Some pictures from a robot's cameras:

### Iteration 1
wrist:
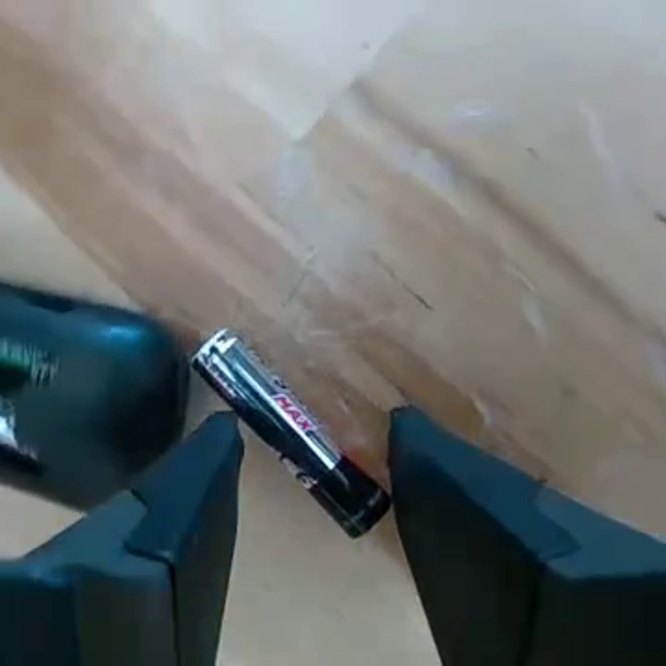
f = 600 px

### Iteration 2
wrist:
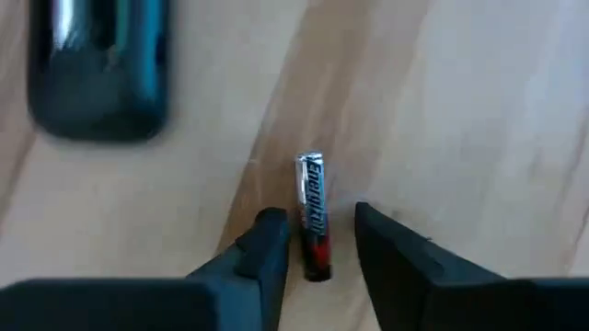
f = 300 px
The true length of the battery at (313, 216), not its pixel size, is 41 millimetres.
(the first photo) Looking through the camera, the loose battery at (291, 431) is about 92 millimetres away.
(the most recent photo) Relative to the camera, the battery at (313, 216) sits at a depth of 91 millimetres.
